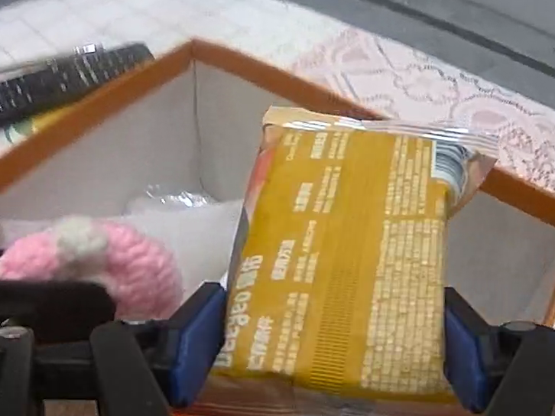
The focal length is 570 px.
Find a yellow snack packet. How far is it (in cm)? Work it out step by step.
Location: (337, 271)
Edges: (238, 235), (444, 271)
Apparent size = sqrt((444 - 238)^2 + (271 - 235)^2) = 209 px
Physical size ≈ 4.9 cm
Depth = focal length * physical size / apparent size = 570 * 4.9 / 209 = 13.4 cm
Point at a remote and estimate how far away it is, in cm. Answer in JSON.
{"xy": [5, 102], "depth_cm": 37.6}
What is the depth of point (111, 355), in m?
0.082
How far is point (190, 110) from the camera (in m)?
0.300
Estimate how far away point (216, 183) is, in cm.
33.7
